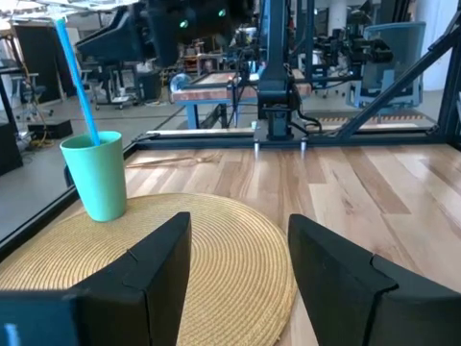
To push the cup at pixel <94, 162> off the farther of the photo's left and right edges, which side of it do I poke, left or right? left
Assuming x increases rightward, does the cup at pixel <94, 162> have a larger x-coordinate than the image's centre pixel? no
